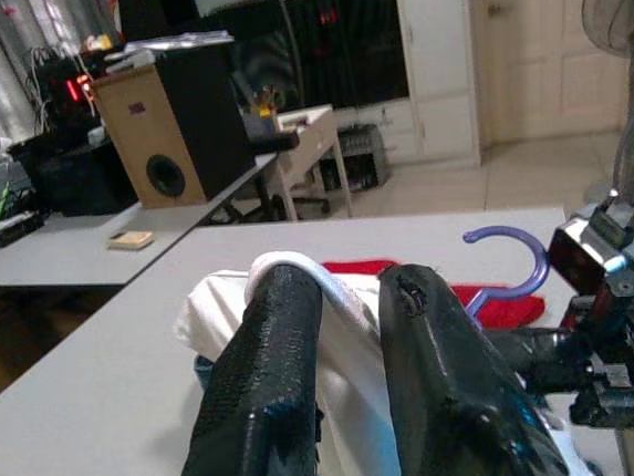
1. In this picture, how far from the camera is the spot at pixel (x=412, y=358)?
about 2.7 in
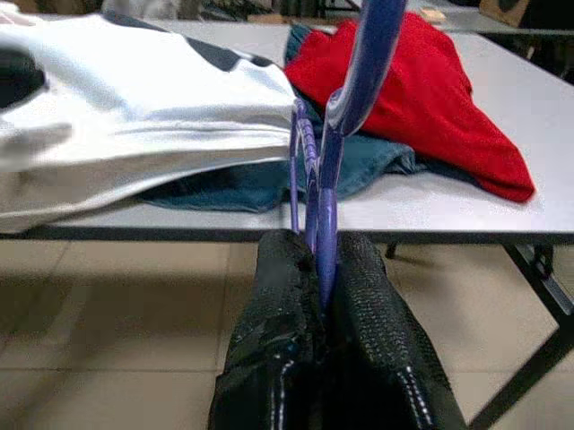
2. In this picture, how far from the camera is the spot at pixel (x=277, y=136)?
about 10.7 in
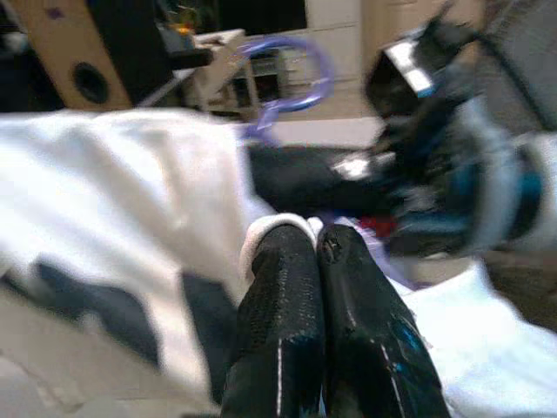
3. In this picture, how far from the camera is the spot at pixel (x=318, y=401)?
about 2.4 in
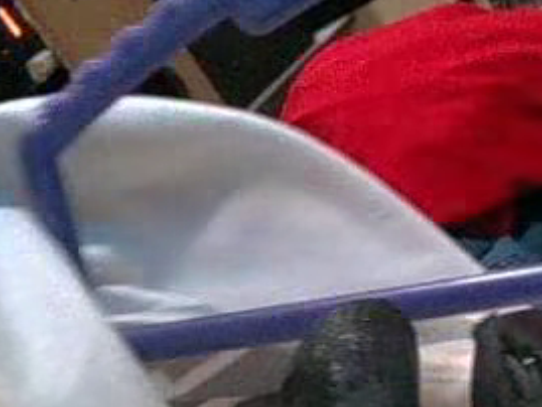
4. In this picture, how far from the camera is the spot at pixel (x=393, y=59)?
about 16.4 in
